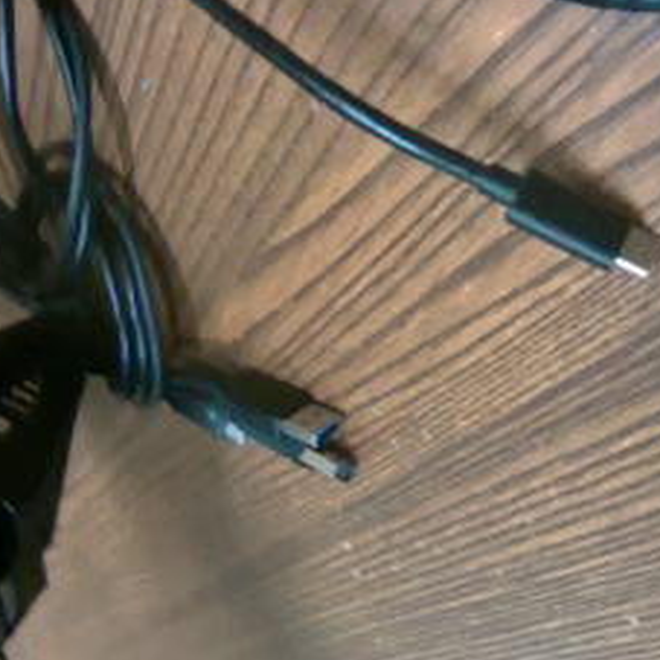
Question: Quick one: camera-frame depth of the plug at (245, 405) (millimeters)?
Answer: 293

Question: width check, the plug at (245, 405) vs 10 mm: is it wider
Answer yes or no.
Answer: yes

